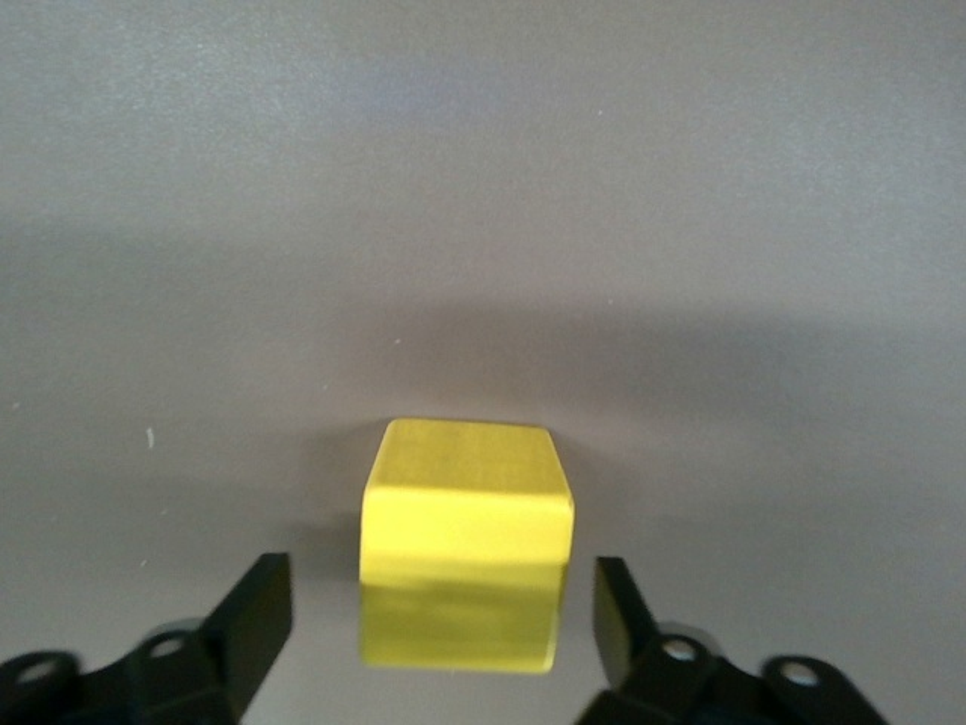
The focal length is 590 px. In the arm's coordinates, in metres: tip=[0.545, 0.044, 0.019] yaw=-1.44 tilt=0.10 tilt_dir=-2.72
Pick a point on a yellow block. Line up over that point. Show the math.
Yellow block: pixel (467, 520)
Where the gripper would land: (448, 577)
Offset right in the image ≈ 0.005 m
Offset up in the image ≈ 0.029 m
Image right, in the arm's axes = (cos(yaw), sin(yaw)) = (cos(-1.44), sin(-1.44)) = (0.130, -0.991)
Image up, in the arm's axes = (-sin(yaw), cos(yaw)) = (0.991, 0.130)
Move = offset right × image right + offset up × image up = 0.005 × (0.130, -0.991) + 0.029 × (0.991, 0.130) = (0.029, -0.001) m
New position = tip + move = (0.545, 0.044) + (0.029, -0.001) = (0.574, 0.043) m
Length of the move = √(0.029² + (-0.001)²) = 0.029 m
Lined up before the move (within 0.02 m)? 0.029 ≥ 0.02, so no
